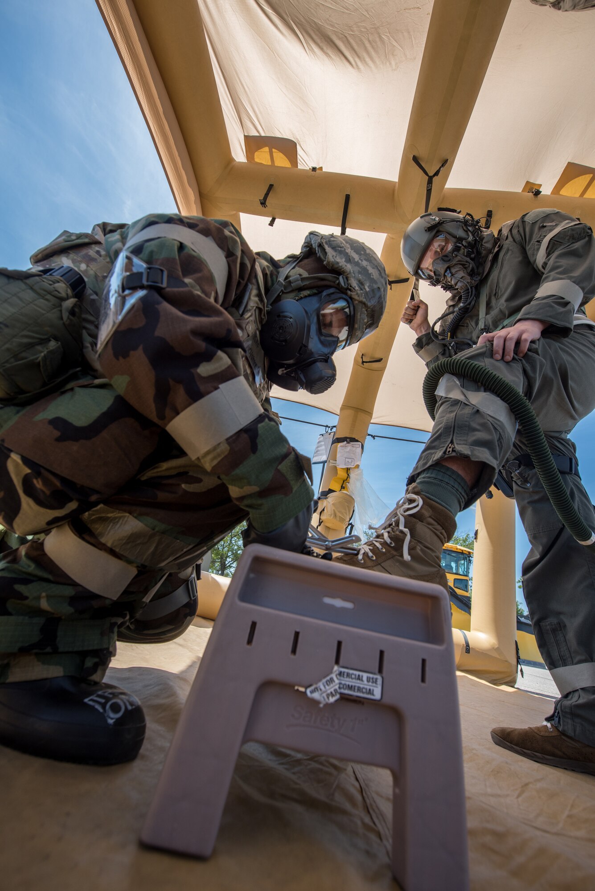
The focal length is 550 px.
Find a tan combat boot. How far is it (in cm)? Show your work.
Pixel: (408, 541)
Edge pixels: (343, 564), (452, 514)
Apparent size = √((452 - 343)² + (564 - 514)²) = 120 px
Real size ≈ 24.1 cm
Depth = focal length · real size / apparent size = 550 · 24.1 / 120 = 110.5 cm
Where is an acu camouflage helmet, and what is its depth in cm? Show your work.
Pixel: (354, 277)
Edge pixels: (330, 234), (379, 322)
Apparent size = √((379 - 330)² + (322 - 234)²) = 101 px
Real size ≈ 25.7 cm
Depth = focal length · real size / apparent size = 550 · 25.7 / 101 = 140.0 cm
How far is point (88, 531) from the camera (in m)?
0.95
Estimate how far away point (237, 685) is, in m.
0.67
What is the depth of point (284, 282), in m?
1.29
